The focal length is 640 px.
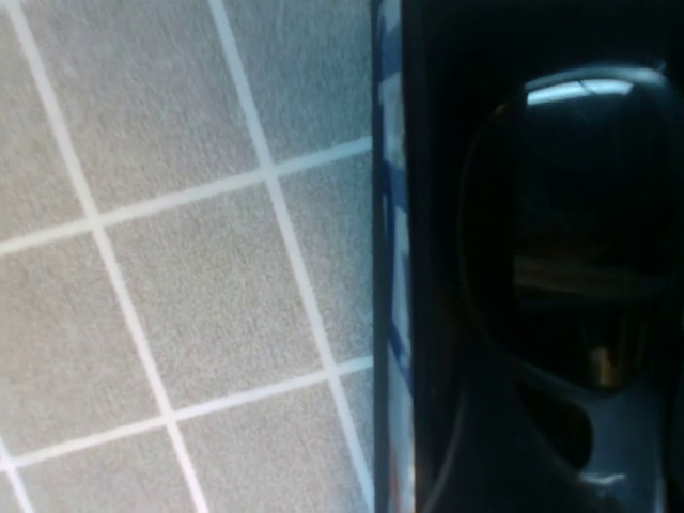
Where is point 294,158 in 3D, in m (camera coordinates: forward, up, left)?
(0.141, 0.023, 0.009)

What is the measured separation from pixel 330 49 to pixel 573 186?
5.9 cm

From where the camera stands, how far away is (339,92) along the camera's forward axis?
139 millimetres

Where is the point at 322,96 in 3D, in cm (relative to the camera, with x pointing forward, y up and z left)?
(13.9, 3.6, 0.2)

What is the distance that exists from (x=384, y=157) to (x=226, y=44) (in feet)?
0.134

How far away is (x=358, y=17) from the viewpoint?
0.136 meters

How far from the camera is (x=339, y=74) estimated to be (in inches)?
5.44

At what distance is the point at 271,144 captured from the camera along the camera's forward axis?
0.140 metres

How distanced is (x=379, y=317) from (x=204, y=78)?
0.065m

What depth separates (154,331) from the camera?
14.7 centimetres

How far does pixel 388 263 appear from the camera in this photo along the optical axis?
0.141 metres

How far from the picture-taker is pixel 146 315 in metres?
0.146

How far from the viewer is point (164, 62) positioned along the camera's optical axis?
0.447 ft

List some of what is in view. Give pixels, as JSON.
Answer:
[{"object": "white printed wall", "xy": [391, 267]}]

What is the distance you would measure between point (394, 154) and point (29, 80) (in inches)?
3.07
